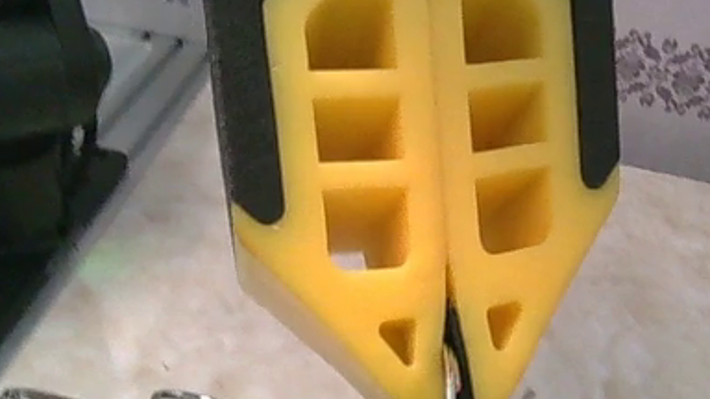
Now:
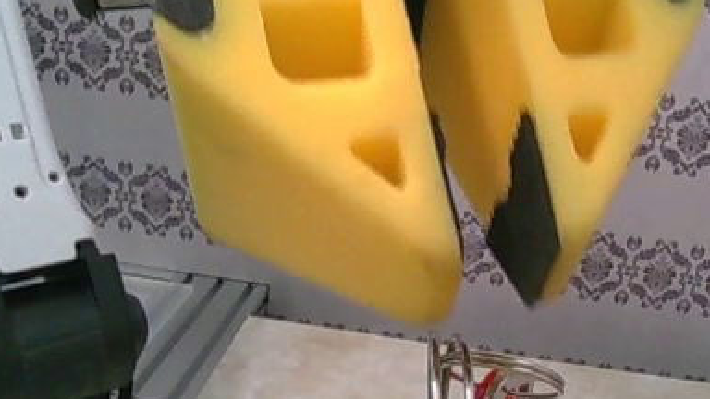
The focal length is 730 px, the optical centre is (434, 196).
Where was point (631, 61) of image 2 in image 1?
moved
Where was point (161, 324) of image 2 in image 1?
[120, 78]
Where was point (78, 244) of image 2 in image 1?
out of view
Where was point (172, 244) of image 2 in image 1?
[129, 0]
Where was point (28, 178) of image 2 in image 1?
out of view
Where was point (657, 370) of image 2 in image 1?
hidden
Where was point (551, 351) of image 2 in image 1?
hidden
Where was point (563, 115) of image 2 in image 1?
moved
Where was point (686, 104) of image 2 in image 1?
out of view
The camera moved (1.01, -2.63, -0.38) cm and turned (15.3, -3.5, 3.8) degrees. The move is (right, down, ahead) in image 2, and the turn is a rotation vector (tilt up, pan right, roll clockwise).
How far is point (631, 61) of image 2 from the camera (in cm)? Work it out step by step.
Match in image 1: it moved, so can't triangulate
Estimated depth ≈ 8.4 cm
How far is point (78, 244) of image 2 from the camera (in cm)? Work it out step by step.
Match in image 1: out of view, so can't triangulate
Estimated depth ≈ 36.0 cm
